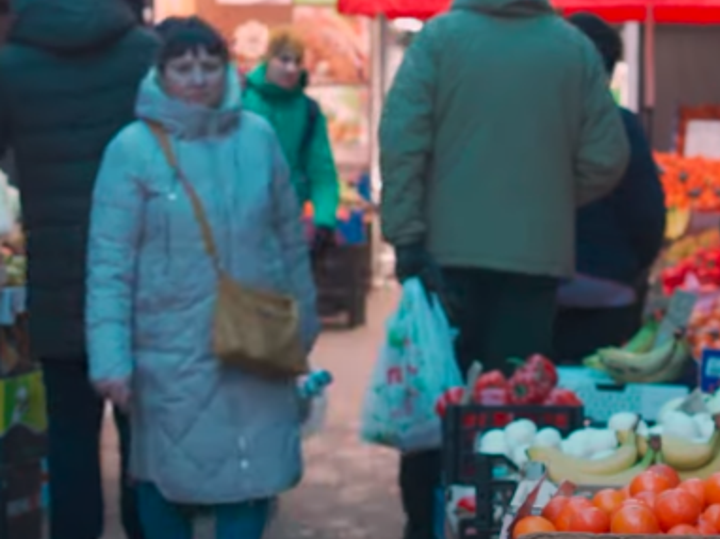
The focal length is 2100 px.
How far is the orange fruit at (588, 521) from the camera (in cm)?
451.6
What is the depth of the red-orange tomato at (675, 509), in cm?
455.9
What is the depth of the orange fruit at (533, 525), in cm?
446.1
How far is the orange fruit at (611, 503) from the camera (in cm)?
471.9
